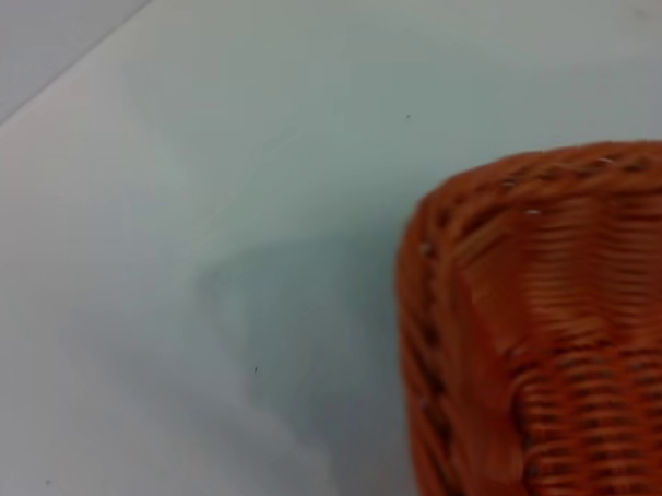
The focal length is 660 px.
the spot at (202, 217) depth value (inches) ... 12.5
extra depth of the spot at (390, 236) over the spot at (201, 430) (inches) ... 1.6
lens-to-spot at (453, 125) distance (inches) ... 13.4
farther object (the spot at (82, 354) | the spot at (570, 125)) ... spot at (570, 125)
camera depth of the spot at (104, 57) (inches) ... 14.1
